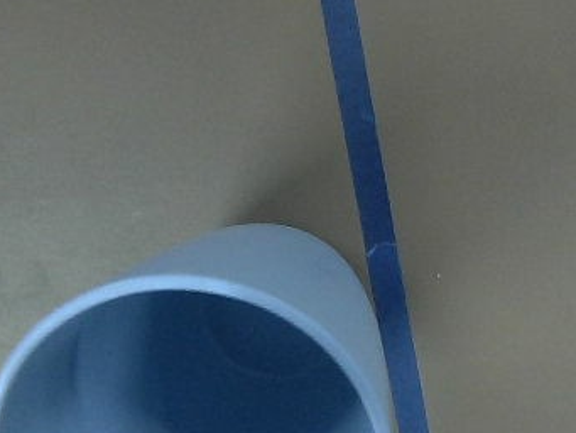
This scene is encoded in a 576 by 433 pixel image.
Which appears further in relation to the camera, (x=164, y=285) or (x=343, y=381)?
(x=343, y=381)

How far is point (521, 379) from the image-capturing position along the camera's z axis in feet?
0.810

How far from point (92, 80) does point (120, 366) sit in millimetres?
91

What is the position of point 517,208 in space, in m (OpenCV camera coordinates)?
(0.071, -0.002, 0.236)

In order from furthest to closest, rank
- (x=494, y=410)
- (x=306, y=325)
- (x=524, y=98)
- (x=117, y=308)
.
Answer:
1. (x=494, y=410)
2. (x=524, y=98)
3. (x=117, y=308)
4. (x=306, y=325)

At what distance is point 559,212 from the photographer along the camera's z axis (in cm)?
23.5

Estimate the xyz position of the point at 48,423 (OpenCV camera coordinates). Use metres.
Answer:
(-0.051, 0.044, 0.175)

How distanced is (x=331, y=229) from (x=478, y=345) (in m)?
0.060

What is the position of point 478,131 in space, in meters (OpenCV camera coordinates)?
(0.058, -0.026, 0.234)

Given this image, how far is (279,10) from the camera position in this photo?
0.775 ft

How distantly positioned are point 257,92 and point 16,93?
74 mm

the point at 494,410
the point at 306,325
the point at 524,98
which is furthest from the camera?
the point at 494,410

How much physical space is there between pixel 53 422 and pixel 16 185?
0.340 feet

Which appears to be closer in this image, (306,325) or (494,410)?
(306,325)

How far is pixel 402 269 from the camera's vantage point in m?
0.245

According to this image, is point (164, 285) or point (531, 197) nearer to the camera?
point (164, 285)

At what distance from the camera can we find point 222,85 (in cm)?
24.3

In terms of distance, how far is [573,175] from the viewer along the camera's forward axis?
0.232 m

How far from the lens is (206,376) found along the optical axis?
24.7 cm

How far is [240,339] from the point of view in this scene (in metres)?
0.255

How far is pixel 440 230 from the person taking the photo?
24.1 centimetres

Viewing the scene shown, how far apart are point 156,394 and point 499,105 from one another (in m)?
0.130

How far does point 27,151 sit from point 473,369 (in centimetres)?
15.6
